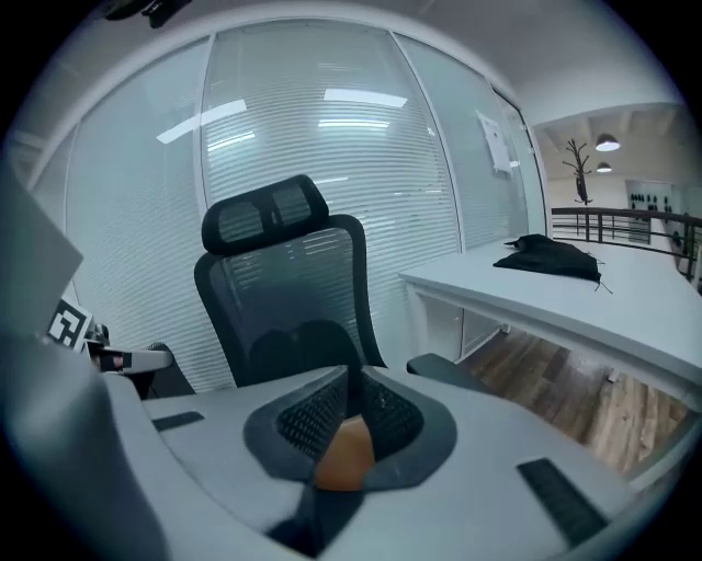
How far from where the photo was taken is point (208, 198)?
0.44 meters

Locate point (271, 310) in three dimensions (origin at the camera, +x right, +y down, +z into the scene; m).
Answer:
(-0.225, 0.078, 0.428)

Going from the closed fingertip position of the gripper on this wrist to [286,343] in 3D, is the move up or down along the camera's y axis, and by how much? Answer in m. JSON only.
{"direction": "down", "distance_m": 0.115}

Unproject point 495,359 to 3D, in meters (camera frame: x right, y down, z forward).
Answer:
(1.009, 0.548, 0.891)

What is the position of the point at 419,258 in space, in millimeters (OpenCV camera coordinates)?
(304, -112, 716)

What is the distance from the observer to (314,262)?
0.45 m

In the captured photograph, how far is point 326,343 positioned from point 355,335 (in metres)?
0.09

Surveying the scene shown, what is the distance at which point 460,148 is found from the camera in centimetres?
69.9

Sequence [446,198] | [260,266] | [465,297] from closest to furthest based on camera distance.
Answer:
[465,297] → [260,266] → [446,198]

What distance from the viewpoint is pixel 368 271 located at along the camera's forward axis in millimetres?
655

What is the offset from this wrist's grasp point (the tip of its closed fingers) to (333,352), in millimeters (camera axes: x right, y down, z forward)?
(-45, 142, 334)

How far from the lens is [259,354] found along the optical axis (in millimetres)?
409

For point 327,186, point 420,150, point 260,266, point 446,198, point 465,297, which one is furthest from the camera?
point 446,198

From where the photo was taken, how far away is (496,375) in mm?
783

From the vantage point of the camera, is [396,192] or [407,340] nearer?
[396,192]

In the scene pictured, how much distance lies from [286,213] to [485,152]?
1.34 metres

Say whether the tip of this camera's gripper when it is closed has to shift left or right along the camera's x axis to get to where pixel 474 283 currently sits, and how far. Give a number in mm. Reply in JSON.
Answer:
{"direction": "right", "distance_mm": 341}

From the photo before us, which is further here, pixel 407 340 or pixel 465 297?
pixel 407 340

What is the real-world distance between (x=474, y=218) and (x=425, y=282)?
647 millimetres

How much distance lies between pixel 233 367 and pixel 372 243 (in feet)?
2.08

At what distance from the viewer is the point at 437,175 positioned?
68.0 cm

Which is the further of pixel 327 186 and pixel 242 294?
pixel 327 186

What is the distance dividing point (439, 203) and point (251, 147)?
32.95 inches

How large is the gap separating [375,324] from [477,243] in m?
0.77

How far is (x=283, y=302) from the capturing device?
17.08 inches

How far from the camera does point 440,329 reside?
0.84 metres

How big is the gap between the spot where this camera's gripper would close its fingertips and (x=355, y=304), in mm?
347
